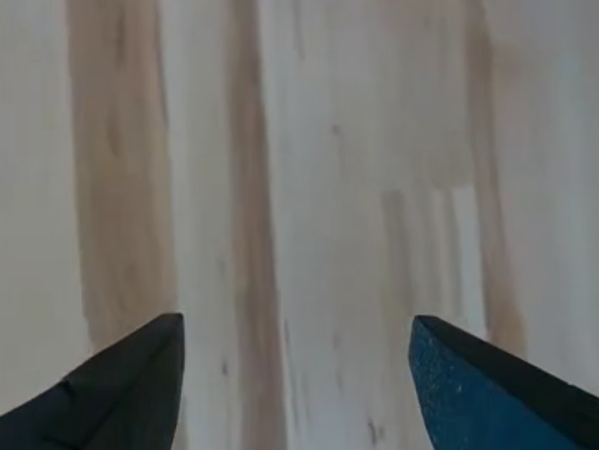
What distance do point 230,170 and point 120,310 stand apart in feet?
0.261

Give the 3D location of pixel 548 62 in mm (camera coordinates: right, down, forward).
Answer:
(106, -70, 243)

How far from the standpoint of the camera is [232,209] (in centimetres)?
23.8

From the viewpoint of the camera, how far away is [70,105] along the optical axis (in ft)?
0.792

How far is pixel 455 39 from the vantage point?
9.58 inches

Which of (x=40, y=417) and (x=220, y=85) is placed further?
(x=220, y=85)

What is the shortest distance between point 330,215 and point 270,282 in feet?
0.128

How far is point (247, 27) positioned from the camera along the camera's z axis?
0.800ft

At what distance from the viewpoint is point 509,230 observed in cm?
23.8

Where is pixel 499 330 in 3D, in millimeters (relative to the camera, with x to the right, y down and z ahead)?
(85, 45, 235)

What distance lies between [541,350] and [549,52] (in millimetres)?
128

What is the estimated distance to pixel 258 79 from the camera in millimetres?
242

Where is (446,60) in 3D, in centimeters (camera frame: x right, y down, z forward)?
(6.3, -7.1, 24.3)

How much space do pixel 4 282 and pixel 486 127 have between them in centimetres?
22.6

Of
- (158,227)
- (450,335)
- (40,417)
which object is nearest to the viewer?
(40,417)

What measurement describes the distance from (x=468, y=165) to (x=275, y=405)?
133mm

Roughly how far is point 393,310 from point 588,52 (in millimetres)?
139

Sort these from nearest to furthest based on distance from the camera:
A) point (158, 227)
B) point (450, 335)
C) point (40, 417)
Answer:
point (40, 417), point (450, 335), point (158, 227)

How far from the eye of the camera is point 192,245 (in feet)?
0.777

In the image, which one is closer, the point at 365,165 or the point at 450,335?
the point at 450,335

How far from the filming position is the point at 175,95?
24.2 cm

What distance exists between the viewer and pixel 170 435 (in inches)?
3.63

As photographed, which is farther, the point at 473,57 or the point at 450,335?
the point at 473,57
